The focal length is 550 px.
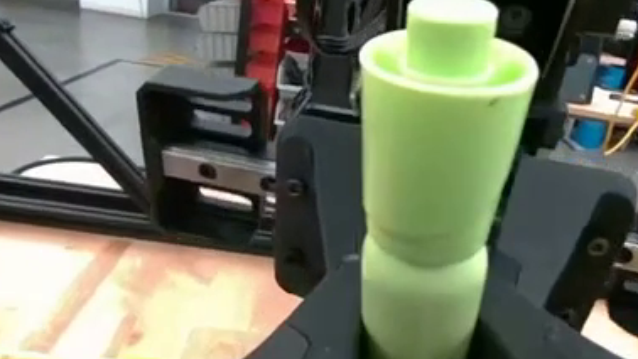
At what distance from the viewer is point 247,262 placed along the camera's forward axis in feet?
1.85

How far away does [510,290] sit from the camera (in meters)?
0.09

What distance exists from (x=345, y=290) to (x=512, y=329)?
26 mm

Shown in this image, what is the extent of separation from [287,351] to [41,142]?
320.0 cm

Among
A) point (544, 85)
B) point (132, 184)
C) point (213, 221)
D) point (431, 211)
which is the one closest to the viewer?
point (431, 211)

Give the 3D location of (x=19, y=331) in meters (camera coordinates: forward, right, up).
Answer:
(0.428, -0.231, -0.117)

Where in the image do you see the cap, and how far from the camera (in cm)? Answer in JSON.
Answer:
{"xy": [432, 162], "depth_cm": 5.8}

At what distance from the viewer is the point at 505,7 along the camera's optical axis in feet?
0.46

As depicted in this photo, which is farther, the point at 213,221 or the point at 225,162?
the point at 213,221

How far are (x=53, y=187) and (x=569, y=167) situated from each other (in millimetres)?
597

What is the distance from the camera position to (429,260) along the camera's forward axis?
6.5 centimetres

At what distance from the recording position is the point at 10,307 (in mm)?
454

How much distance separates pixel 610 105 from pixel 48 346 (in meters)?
2.22

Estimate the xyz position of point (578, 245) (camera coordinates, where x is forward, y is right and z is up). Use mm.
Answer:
(127, 62, -16)

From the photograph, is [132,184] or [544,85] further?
[132,184]

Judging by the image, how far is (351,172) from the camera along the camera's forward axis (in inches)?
5.45

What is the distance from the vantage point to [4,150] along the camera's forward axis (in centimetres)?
276.1

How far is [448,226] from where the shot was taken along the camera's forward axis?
0.06 m
